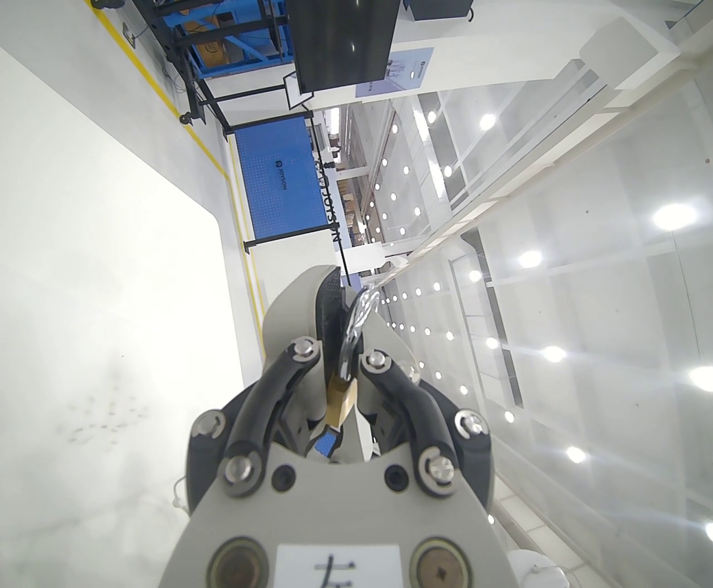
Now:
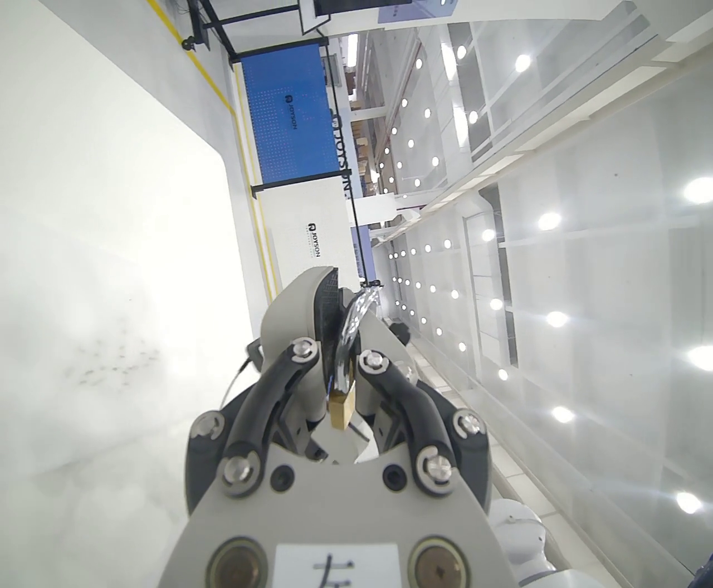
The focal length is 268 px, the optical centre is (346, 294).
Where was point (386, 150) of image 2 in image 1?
[371, 204]
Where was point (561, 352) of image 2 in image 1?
[564, 388]
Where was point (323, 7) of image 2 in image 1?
[307, 86]
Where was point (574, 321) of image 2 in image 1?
[571, 355]
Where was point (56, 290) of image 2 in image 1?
[54, 348]
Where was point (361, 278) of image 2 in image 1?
hidden
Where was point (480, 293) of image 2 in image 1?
[475, 333]
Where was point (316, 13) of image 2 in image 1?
[301, 91]
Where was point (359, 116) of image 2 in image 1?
[344, 175]
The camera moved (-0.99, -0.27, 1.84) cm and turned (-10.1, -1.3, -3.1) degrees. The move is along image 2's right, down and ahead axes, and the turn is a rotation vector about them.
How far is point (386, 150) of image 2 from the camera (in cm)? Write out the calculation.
Match in image 1: (371, 204)
Lens distortion: small
With the camera's turn undone = (371, 204) rotated by (10.1, 1.3, 3.1) degrees = (386, 149)
Parallax in y = 149 - 150 = -1 px, too small to triangulate
Estimated depth: about 901.1 cm
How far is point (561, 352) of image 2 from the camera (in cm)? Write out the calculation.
Match in image 1: (564, 388)
Lens distortion: too large to triangulate
Estimated depth: about 623.4 cm
